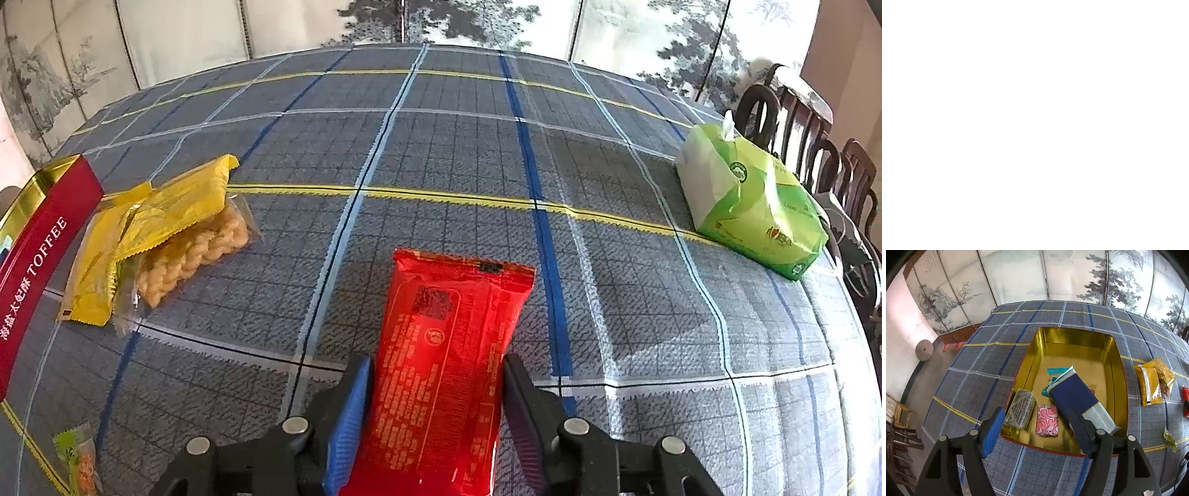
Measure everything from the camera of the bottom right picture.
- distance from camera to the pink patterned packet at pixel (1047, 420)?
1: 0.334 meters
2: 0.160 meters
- 2
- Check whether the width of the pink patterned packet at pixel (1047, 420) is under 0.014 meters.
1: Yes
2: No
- 2
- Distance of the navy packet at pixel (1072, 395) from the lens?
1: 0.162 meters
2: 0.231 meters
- 1
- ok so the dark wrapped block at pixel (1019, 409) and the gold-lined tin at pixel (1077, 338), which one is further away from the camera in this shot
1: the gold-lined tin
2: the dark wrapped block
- 1
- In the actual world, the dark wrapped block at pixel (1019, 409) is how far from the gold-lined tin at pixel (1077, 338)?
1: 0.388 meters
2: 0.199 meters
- 2
